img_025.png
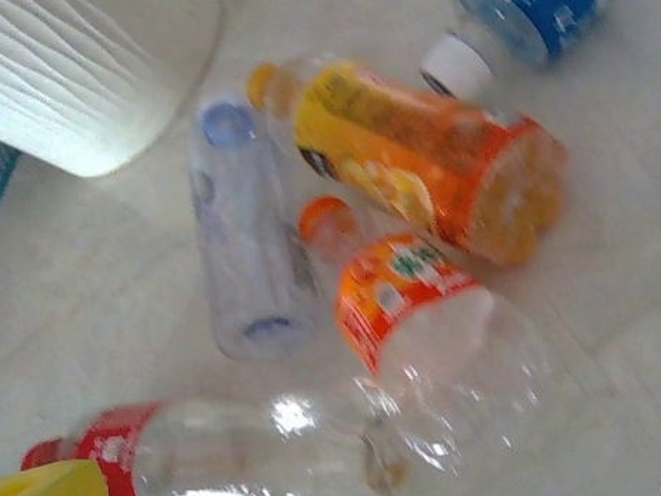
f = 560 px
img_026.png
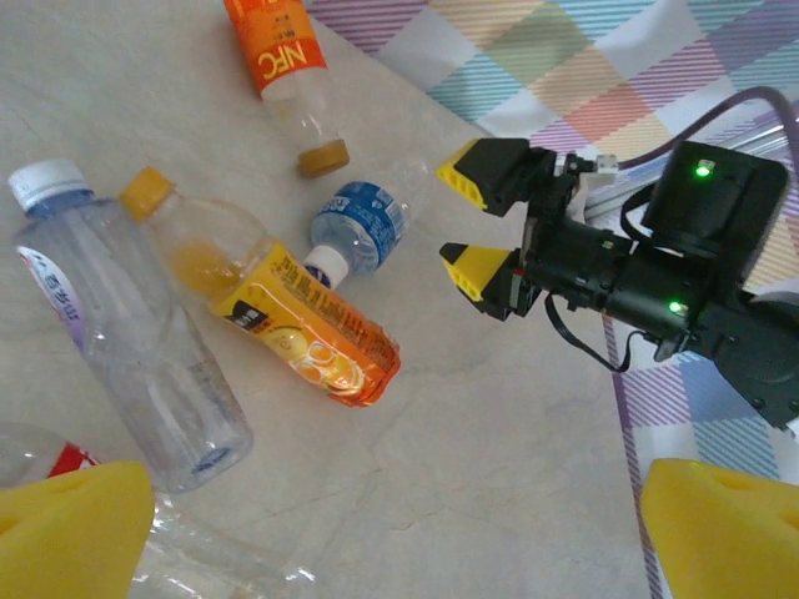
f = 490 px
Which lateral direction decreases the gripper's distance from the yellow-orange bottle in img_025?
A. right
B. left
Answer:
A.
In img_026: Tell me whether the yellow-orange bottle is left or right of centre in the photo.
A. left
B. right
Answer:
A.
